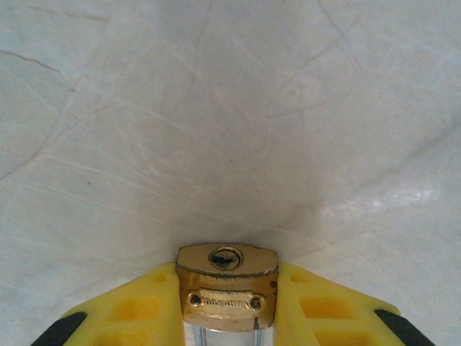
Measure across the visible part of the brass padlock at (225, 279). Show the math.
Physical span ≈ 2.5 cm
Edge pixels: (224, 330), (227, 244)
Apparent span = √((227 − 224)² + (330 − 244)²) = 86 px
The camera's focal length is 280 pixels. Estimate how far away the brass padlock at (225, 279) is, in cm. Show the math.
Distance = focal length × physical span ÷ apparent span = 280 × 2.5 ÷ 86 = 8.1 cm
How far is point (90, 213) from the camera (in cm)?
8.4
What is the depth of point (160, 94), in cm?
6.8
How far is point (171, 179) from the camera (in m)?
0.08
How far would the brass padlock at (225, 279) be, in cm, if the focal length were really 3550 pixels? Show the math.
Distance = focal length × physical span ÷ apparent span = 3550 × 2.5 ÷ 86 = 103.2 cm
